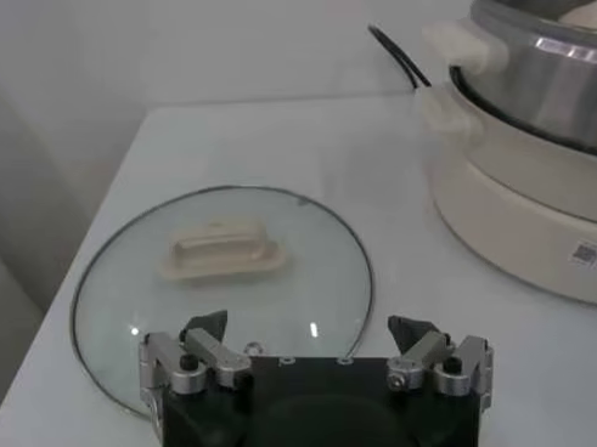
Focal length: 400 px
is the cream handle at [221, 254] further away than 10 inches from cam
Yep
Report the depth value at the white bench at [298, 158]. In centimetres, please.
Approximately 54.6 centimetres
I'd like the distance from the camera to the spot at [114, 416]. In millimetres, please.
Approximately 297 millimetres
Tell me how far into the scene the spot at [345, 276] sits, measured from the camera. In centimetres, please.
Approximately 39.0 centimetres
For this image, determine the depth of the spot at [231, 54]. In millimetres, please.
Approximately 614 millimetres
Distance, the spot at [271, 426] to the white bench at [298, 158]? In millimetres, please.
Approximately 447 millimetres
